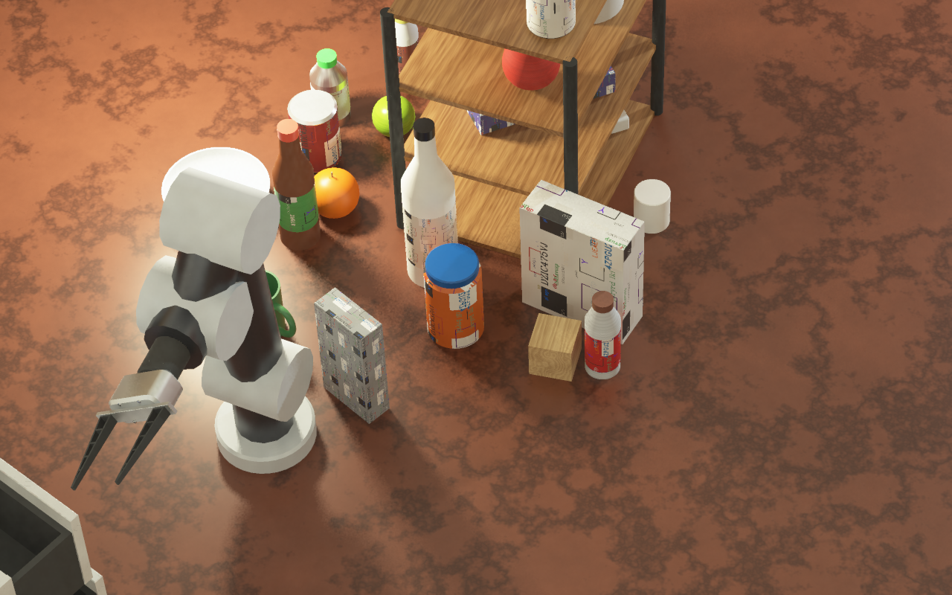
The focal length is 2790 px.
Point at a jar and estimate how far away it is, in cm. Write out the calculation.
Pixel: (454, 296)
Opposite edges: (426, 297), (482, 294)
Size in pixels = √((482 - 426)² + (297 - 294)²) = 56 px
Actual size ≈ 7.9 cm
Distance = focal length × actual size / size in pixels = 2790 × 7.9 / 56 = 393.6 cm
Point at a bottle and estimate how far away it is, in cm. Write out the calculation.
Pixel: (295, 190)
Opposite edges: (273, 187), (314, 182)
Size in pixels = √((314 - 273)² + (187 - 182)²) = 41 px
Actual size ≈ 5.9 cm
Distance = focal length × actual size / size in pixels = 2790 × 5.9 / 41 = 401.5 cm
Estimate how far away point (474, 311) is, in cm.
392.0
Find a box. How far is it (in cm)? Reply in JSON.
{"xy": [352, 355], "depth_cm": 379.6}
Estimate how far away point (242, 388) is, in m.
3.727
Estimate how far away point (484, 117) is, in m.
4.010
